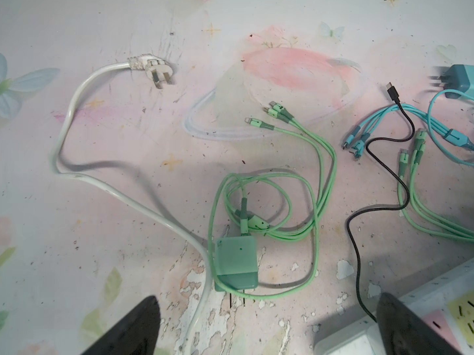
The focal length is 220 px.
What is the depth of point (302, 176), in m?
0.275
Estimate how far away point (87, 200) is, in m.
0.250
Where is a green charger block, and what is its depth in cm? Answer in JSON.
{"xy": [234, 250], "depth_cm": 21.5}
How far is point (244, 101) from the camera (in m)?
0.309
